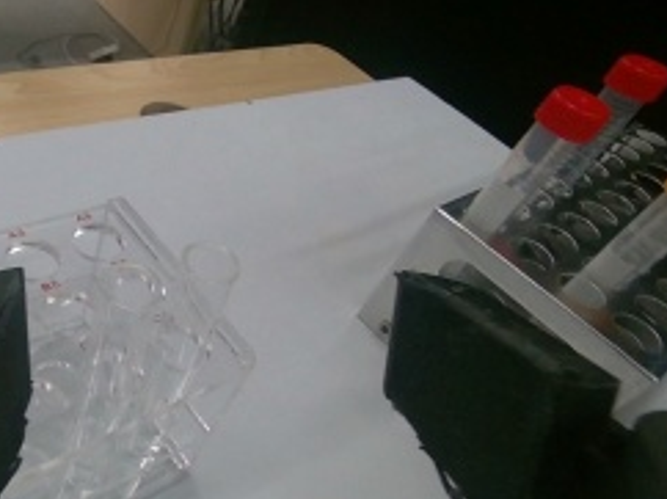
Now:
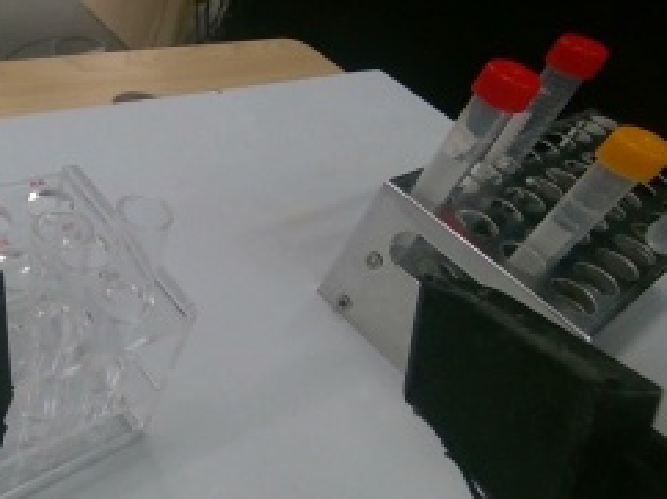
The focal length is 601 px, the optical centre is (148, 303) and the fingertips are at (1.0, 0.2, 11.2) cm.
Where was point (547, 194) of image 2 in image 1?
[600, 220]
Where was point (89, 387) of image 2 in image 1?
[139, 431]
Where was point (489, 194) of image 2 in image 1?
[541, 220]
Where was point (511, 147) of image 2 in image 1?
[562, 169]
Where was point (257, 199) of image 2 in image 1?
[293, 219]
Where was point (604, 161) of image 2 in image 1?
out of view
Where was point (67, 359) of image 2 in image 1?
[120, 407]
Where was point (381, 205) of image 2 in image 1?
[430, 232]
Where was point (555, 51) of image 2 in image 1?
[615, 71]
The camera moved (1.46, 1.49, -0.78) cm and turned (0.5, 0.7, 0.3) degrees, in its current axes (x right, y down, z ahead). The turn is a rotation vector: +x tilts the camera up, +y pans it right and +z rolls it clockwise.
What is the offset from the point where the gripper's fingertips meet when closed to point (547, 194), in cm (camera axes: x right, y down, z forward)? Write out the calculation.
Same point in image 1: (600, 220)
Lens distortion: small
Without the rotation = (600, 220) rotated by (-0.5, -0.7, -0.3) degrees = (588, 224)
Parallax in x = 588 - 547 = 41 px
Pixels from centre = 588 - 148 = 440 px
Depth = (focal length · move right - pixels from centre · move ahead) / parallax = (601 · 1.46 - 440 · (-0.78)) / 41 = (877.46 - (-343.2)) / 41 = 1220.66 / 41 = 29.8 cm
Right of the camera ≈ 20.0 cm
Down from the camera ≈ -5.5 cm
From the fingertips = (right, down, depth) - fingertips = (20.0, -5.5, 29.8) - (1.0, 0.2, 11.2) = (19.0, -5.7, 18.6) cm
Between the fingers? no
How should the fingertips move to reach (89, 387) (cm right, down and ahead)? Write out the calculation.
Same point in image 1: (139, 431)
Lens distortion: small
Without the rotation = (139, 431) rotated by (-0.5, -0.7, -0.3) degrees = (132, 437)
Parallax in y = 437 - 387 = 50 px
Pixels from centre = 437 - 303 = 134 px
Depth = (focal length · move down - pixels from centre · move ahead) / parallax = (601 · 1.49 - 134 · (-0.78)) / 50 = (895.49 - (-104.52)) / 50 = 1000.01 / 50 = 20.0 cm
Right of the camera = (x - centre x) · depth / focal length = (89 - 148) · 20.0 / 601 = -2.0 cm
Down from the camera = (y - centre y) · depth / focal length = (387 - 303) · 20.0 / 601 = 2.8 cm
From the fingertips = (right, down, depth) - fingertips = (-2.0, 2.8, 20.0) - (1.0, 0.2, 11.2) = (-3.0, 2.6, 8.8) cm
Between the fingers? no
